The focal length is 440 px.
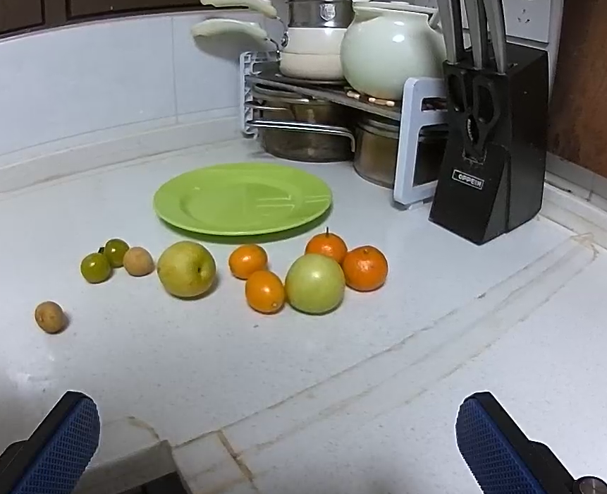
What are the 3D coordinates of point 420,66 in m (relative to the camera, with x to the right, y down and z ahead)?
(0.144, -0.220, 0.486)

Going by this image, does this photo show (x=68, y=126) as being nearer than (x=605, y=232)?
No

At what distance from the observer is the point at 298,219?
1.579ft

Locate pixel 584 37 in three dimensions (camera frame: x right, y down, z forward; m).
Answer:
(0.358, -0.267, 0.418)

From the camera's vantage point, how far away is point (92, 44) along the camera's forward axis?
23.21 inches

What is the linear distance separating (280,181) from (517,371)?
0.402 m

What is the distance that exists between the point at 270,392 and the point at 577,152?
490 mm

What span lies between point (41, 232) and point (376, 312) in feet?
1.355

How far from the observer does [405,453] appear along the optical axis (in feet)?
0.793

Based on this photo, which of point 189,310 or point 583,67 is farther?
point 583,67

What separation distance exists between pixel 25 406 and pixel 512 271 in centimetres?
47.2

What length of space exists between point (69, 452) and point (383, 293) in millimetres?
335

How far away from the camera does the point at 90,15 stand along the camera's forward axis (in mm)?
613

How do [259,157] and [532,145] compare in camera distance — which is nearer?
[532,145]

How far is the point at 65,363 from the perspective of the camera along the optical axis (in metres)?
0.290

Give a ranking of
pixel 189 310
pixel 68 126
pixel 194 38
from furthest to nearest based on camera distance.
pixel 194 38 → pixel 68 126 → pixel 189 310

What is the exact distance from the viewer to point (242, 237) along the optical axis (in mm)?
474

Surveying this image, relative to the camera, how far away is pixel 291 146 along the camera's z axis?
69.4 cm

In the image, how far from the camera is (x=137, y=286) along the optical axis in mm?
385

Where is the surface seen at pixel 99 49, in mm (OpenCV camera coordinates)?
(-327, -327, 601)

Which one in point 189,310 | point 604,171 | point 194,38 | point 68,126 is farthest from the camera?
point 194,38

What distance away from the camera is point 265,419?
0.263 meters

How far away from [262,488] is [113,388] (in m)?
0.131
